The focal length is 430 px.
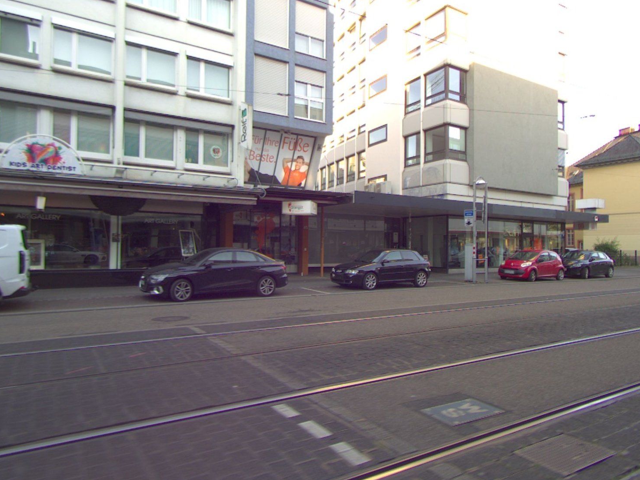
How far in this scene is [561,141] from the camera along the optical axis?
3087 centimetres

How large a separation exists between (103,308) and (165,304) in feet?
4.62

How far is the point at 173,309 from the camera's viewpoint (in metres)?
9.61

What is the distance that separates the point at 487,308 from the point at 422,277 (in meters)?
7.36

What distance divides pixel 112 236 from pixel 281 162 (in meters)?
8.16

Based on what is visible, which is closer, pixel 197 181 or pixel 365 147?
pixel 197 181

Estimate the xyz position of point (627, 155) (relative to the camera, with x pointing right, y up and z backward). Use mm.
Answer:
(26507, 7034, -38657)

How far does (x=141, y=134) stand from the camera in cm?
1535

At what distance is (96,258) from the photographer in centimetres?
1755

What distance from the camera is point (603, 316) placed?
8.79 meters

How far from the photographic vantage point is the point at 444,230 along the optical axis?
79.8 ft

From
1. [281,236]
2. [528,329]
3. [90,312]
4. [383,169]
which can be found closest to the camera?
[528,329]

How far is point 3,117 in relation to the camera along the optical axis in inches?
514

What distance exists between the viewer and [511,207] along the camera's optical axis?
2441 centimetres

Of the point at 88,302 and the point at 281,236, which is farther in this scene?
the point at 281,236

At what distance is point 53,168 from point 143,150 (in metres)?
3.62

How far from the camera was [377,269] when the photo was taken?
15616 mm

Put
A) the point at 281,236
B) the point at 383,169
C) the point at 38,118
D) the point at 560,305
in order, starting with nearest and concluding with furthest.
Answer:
the point at 560,305 < the point at 38,118 < the point at 281,236 < the point at 383,169

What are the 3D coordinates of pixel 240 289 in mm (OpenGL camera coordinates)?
(-2582, -1553, -13766)

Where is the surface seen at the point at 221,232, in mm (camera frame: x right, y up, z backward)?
(-4401, 305, -18781)

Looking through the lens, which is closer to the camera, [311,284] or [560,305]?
[560,305]

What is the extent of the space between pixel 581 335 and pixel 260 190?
37.2ft

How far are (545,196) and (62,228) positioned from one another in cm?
3050
